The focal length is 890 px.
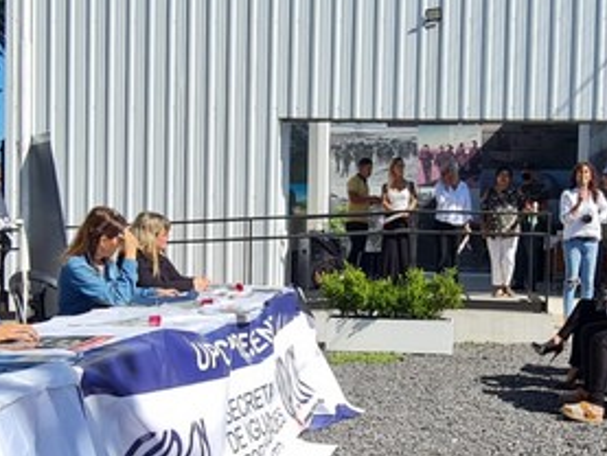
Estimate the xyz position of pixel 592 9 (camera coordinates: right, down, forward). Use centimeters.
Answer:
(309, -235, 928)

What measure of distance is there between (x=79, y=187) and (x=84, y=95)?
1048 mm

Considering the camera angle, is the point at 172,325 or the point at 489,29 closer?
the point at 172,325

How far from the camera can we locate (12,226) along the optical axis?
8693 millimetres

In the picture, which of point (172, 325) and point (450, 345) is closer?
point (172, 325)

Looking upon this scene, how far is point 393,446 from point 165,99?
6.37 metres

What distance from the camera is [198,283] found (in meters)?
6.76

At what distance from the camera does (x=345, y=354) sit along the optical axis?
8.16 metres

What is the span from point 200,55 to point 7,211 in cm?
266

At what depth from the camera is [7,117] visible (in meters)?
10.2

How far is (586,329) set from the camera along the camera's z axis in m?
6.01

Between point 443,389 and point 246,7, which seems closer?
point 443,389

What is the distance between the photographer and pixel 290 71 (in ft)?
33.2

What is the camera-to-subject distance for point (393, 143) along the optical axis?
45.8ft

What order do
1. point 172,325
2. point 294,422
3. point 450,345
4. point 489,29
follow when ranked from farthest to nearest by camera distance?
point 489,29 > point 450,345 > point 294,422 > point 172,325

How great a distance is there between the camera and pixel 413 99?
9798mm

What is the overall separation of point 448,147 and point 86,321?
33.1ft

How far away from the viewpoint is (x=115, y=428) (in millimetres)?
3303

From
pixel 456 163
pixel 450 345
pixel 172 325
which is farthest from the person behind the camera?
pixel 456 163

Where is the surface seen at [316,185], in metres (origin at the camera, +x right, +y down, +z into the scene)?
(0.19, -0.54, 11.49)

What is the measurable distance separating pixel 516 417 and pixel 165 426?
2972 millimetres

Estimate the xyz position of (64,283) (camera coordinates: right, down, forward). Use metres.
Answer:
(-1.34, 0.33, 5.34)

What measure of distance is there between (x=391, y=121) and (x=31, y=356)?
7230 millimetres
